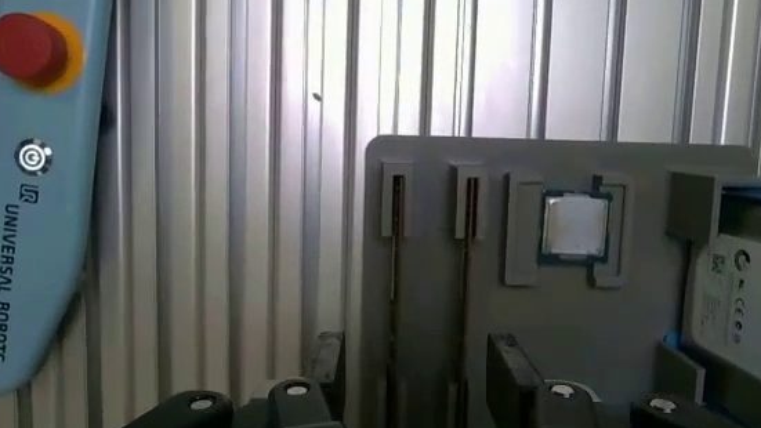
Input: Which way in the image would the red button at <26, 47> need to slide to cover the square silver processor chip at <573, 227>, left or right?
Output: right
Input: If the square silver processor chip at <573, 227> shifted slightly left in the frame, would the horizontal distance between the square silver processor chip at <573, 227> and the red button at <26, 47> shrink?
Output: yes
